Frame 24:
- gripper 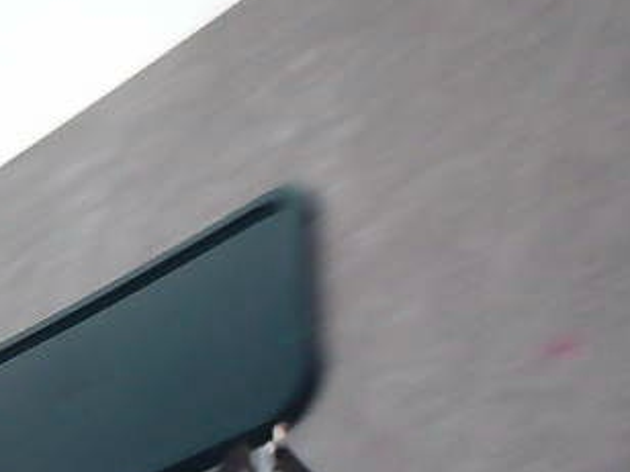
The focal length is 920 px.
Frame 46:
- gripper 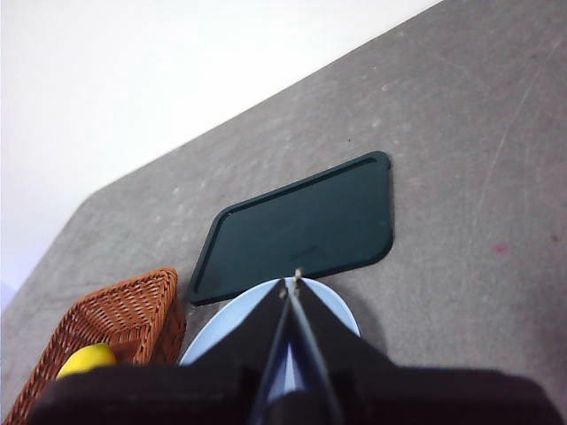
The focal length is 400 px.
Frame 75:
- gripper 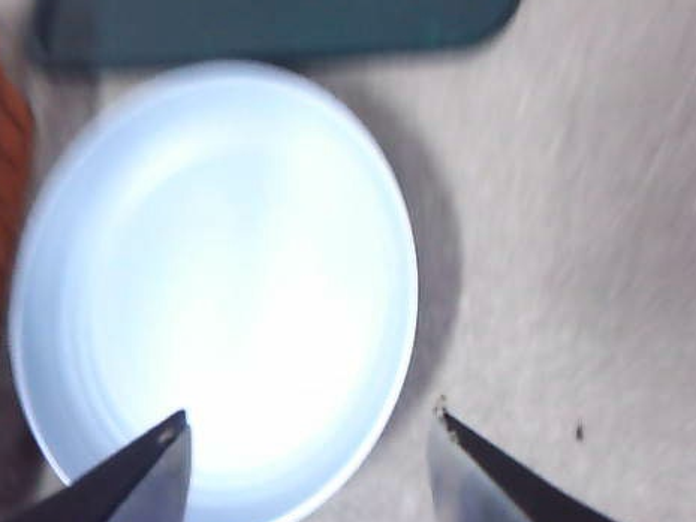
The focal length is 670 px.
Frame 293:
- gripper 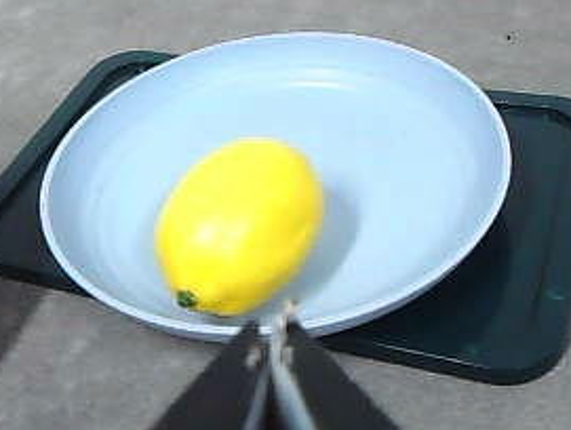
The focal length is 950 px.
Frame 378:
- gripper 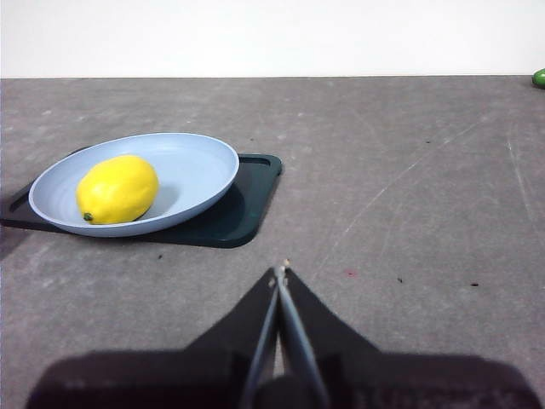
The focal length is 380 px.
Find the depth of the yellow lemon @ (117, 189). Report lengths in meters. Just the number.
0.322

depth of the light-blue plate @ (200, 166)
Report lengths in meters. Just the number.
0.429

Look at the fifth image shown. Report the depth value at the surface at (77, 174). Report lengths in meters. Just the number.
0.416

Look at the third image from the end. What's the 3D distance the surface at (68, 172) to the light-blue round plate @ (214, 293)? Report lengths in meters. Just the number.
0.088

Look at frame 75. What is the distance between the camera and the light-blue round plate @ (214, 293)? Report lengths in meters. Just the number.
0.309

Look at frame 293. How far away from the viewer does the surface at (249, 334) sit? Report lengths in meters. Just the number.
0.124

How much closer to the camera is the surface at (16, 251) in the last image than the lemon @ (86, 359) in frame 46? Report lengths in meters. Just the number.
0.098

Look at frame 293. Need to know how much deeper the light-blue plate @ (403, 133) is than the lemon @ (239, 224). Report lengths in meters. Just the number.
0.088

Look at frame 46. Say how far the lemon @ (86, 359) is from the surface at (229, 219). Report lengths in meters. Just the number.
0.243

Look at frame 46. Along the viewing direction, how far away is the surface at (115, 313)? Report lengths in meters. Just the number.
0.505

